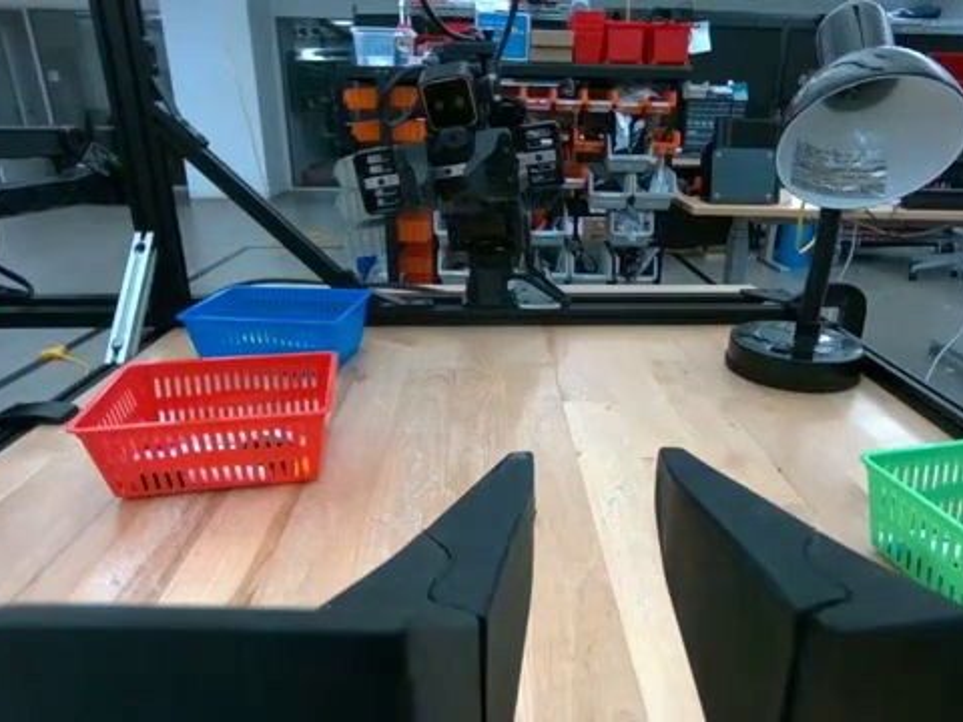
How far should you strafe to line up with the red basket near 199,424? Report lengths in mm. Number only. Use signs: + is right.
Answer: -211
What distance separates the red basket near 199,424 from the camera? Report lengths in mm. Number only.
Answer: 392
